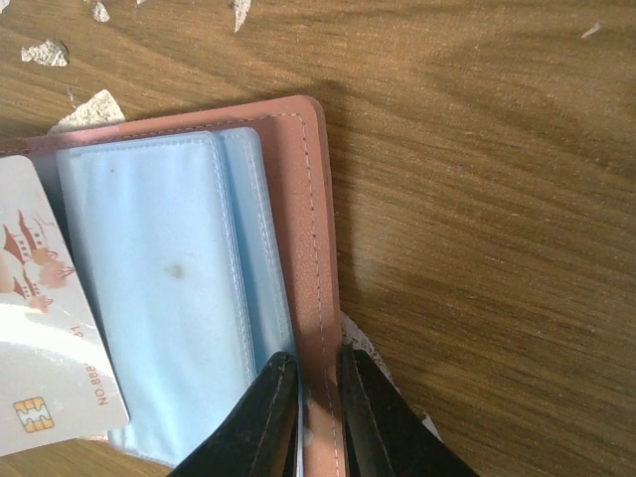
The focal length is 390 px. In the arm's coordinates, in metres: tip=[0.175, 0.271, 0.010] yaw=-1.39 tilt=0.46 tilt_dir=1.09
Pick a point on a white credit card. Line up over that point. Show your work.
White credit card: at (61, 395)
Where the gripper would land: (322, 372)
Offset right in the picture ~ -0.082 m
Offset up in the picture ~ -0.017 m
Picture right, in the arm's axes = (cos(yaw), sin(yaw)) = (cos(-1.39), sin(-1.39)) = (0.180, -0.984)
Picture up, in the arm's axes = (-sin(yaw), cos(yaw)) = (0.984, 0.180)
Move = offset right * picture right + offset up * picture up = -0.082 * (0.180, -0.984) + (-0.017) * (0.984, 0.180) = (-0.031, 0.078) m
Goal = tip + move = (0.175, 0.271) + (-0.031, 0.078) = (0.144, 0.349) m
Distance to move = sqrt((-0.031)**2 + 0.078**2) = 0.084 m
Already lined up (within 0.02 m)? 0.084 >= 0.02, so no
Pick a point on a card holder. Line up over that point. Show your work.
Card holder: at (149, 204)
Where the gripper would land: (322, 372)
Offset right in the picture ~ -0.043 m
Offset up in the picture ~ 0.041 m
Picture right, in the arm's axes = (cos(yaw), sin(yaw)) = (cos(-1.39), sin(-1.39)) = (0.180, -0.984)
Picture up, in the arm's axes = (-sin(yaw), cos(yaw)) = (0.984, 0.180)
Move = offset right * picture right + offset up * picture up = -0.043 * (0.180, -0.984) + 0.041 * (0.984, 0.180) = (0.033, 0.050) m
Goal = tip + move = (0.175, 0.271) + (0.033, 0.050) = (0.208, 0.321) m
Distance to move = sqrt(0.033**2 + 0.050**2) = 0.060 m
Already lined up (within 0.02 m)? 0.060 >= 0.02, so no
